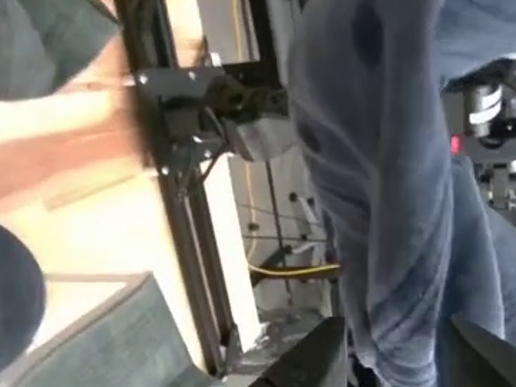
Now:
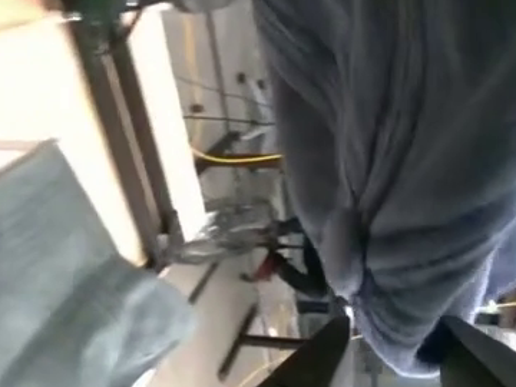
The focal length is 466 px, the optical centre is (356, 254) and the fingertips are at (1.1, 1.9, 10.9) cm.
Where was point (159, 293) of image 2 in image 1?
out of view
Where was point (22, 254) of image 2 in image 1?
[127, 365]
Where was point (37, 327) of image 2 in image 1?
out of view
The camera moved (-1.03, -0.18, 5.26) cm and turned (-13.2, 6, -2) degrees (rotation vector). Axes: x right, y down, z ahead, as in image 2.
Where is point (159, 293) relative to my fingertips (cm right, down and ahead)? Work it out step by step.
Match in image 1: out of view, so can't triangulate
Depth: about 33.0 cm
Right of the camera = (x - centre x) * depth / focal length = (159 - 356) * 33.0 / 466 = -14.0 cm
Down from the camera = (y - centre y) * depth / focal length = (293 - 254) * 33.0 / 466 = 2.8 cm
From the fingertips = (right, down, depth) - fingertips = (-14.0, 2.8, 33.0) - (1.1, 1.9, 10.9) = (-15.1, 0.9, 22.1) cm
Between the fingers? no
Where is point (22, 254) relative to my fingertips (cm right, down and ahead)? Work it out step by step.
Match in image 1: (127, 365)
Lens distortion: small
Without the rotation = (127, 365) rotated by (13.2, -6, 2) degrees = (68, 250)
Parallax in x = 68 - 22 = 46 px
Pixels from centre = 68 - 356 = -288 px
Depth = (focal length * move right - pixels from centre * move ahead) / parallax = (466 * (-1.03) - (-288) * 5.26) / 46 = (-479.98 - (-1514.88)) / 46 = 1034.9 / 46 = 22.5 cm
Right of the camera: about -16.4 cm
Down from the camera: about 0.0 cm
From the fingertips = (right, down, depth) - fingertips = (-16.4, 0.0, 22.5) - (1.1, 1.9, 10.9) = (-17.5, -1.9, 11.6) cm
Between the fingers? no
